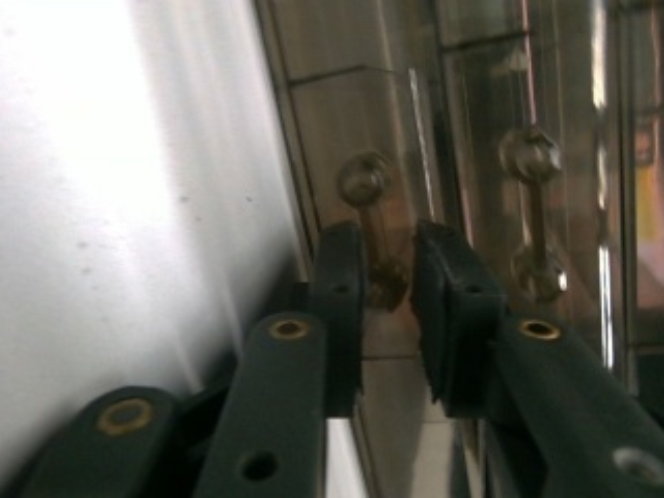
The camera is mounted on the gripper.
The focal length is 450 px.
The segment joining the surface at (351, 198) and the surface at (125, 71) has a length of 5 cm.
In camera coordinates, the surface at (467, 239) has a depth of 9 cm.
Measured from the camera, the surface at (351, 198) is 10 cm away.
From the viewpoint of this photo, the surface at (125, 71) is 6 cm away.
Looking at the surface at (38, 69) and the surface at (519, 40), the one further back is the surface at (519, 40).
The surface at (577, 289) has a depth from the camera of 9 cm.
